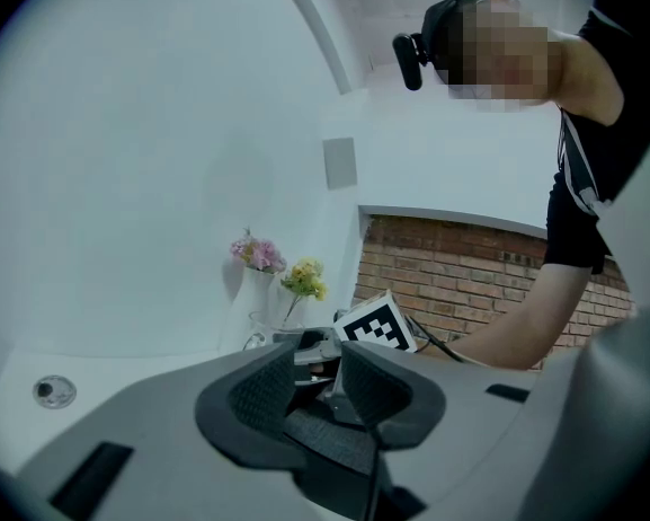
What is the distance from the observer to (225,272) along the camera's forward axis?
0.380m

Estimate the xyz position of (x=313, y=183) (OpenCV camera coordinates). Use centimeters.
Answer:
(-4.5, -32.3, 67.4)

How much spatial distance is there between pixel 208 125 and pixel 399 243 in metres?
0.851

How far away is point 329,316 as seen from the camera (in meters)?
0.663

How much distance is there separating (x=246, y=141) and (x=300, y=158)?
249 millimetres

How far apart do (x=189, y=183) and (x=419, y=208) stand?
0.788m

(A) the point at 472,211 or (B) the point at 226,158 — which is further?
(A) the point at 472,211

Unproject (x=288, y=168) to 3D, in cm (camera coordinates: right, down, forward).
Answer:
(-12.0, -31.3, 53.1)

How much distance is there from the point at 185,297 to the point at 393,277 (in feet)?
2.601

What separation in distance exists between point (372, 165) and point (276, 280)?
2.412 feet

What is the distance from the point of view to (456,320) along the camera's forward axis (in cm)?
62.3

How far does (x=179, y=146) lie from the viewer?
225 millimetres

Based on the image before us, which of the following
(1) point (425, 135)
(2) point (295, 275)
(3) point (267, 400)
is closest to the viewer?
(3) point (267, 400)

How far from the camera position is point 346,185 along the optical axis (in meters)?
0.760

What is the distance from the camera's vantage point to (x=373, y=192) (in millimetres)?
763

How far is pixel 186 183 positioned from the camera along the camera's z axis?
0.260 metres

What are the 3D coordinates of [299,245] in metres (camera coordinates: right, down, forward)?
(-0.098, -0.058, 0.636)

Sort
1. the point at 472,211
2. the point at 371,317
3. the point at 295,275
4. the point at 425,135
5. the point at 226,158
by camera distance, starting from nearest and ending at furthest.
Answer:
the point at 371,317
the point at 226,158
the point at 295,275
the point at 472,211
the point at 425,135

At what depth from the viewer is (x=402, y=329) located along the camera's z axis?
6.02 inches

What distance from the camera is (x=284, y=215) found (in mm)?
550

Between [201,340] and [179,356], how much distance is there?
0.064m

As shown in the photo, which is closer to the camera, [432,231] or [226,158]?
[226,158]

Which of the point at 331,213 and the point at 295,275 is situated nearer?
the point at 295,275
